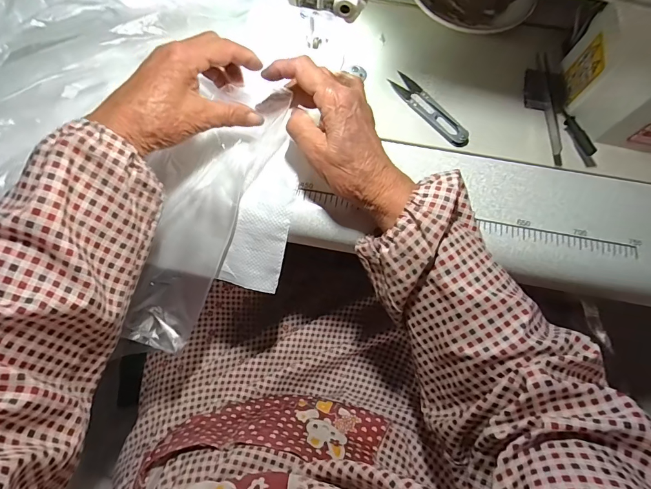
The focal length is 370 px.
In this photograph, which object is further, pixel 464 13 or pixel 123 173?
pixel 464 13

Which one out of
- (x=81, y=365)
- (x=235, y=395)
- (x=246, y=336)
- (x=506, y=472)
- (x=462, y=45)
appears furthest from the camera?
(x=246, y=336)

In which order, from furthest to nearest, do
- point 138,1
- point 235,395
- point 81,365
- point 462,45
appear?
point 235,395, point 462,45, point 138,1, point 81,365

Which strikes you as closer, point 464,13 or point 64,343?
point 64,343

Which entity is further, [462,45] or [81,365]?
[462,45]

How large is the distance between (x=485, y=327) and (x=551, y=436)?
79 millimetres

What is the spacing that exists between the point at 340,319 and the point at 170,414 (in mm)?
244

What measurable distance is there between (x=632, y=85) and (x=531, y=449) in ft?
0.993

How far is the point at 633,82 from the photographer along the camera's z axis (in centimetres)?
31.5

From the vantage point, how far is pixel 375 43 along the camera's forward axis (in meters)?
0.403

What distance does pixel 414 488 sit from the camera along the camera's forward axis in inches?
9.50

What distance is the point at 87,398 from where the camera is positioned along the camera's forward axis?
291 millimetres

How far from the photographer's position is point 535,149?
369mm

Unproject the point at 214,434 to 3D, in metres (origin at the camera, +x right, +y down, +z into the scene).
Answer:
(-0.113, 0.191, 0.370)

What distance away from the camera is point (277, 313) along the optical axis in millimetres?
556

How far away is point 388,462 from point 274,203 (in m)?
0.296

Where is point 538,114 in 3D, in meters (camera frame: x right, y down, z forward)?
(0.215, -0.132, 0.379)

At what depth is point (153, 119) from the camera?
0.263 meters

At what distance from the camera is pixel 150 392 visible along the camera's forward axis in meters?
0.468

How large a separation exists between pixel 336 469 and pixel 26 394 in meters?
0.217

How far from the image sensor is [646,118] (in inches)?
13.10

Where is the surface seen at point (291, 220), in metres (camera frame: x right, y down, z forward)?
(-0.032, -0.022, 0.343)

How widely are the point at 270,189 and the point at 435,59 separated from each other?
0.762ft
